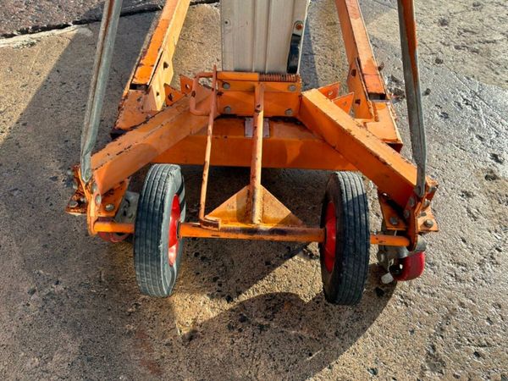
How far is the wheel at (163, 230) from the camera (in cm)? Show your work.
Edges: (166, 164), (153, 297)
True size ≈ 27.5 cm
Apparent size = √((166 - 153)² + (297 - 164)²) = 134 px
Focal length ≈ 410 px
Depth = focal length · true size / apparent size = 410 · 27.5 / 134 = 84.1 cm
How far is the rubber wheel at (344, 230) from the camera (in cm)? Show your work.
Edges: (344, 171), (344, 305)
True size ≈ 27.5 cm
Apparent size = 305 - 171 = 134 px
Depth = focal length · true size / apparent size = 410 · 27.5 / 134 = 84.1 cm
